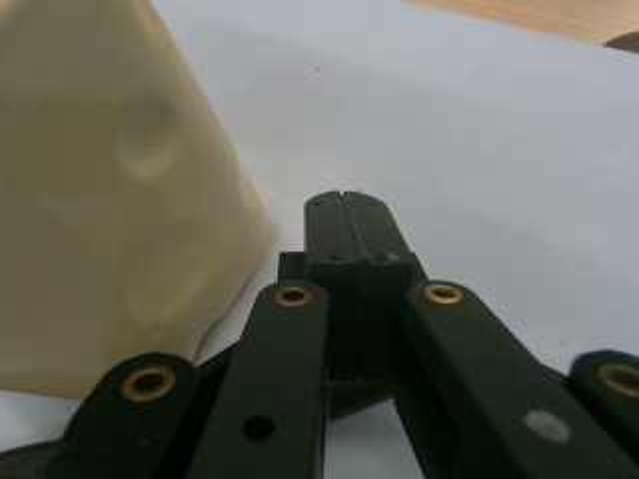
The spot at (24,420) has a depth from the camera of 147 mm.
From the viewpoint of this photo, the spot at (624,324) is 129 mm away.
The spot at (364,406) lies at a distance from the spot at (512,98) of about 129 mm.
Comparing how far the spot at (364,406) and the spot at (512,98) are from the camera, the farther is the spot at (512,98).
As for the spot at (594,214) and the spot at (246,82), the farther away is the spot at (246,82).
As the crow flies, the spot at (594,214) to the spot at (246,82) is 152 mm.
